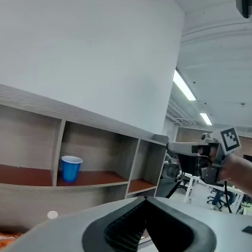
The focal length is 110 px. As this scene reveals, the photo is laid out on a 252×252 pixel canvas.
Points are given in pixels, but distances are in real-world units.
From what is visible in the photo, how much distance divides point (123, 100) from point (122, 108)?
43 mm

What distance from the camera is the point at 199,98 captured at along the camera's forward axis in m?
2.779

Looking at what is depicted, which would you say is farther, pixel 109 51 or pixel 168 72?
pixel 168 72

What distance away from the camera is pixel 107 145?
54.5 cm

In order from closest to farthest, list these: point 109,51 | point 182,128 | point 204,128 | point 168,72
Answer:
point 109,51 → point 168,72 → point 204,128 → point 182,128

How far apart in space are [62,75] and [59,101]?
0.104m

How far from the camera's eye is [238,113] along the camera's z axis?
2.387m

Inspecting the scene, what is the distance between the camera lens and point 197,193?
105.60 inches

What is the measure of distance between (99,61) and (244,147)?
5514 mm

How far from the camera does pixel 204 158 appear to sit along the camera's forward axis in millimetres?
224

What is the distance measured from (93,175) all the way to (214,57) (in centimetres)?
229.8

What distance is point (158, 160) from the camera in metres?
0.654

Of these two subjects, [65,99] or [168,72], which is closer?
[65,99]

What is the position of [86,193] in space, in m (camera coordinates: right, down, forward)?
(-0.206, 0.323, 0.479)

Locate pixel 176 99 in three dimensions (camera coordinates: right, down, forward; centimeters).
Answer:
(159.5, -89.1, 333.0)

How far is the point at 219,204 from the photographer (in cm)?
175.9

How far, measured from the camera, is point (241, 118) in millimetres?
2560

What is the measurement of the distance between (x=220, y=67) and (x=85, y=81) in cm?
228.7

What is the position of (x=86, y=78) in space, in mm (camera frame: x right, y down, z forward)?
(-171, -205, 465)

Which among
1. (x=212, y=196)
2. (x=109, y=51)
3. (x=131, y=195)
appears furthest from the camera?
(x=212, y=196)

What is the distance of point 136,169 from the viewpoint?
679 millimetres

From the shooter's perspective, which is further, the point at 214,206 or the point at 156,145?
the point at 214,206

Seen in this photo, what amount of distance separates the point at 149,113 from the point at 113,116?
27.3 centimetres
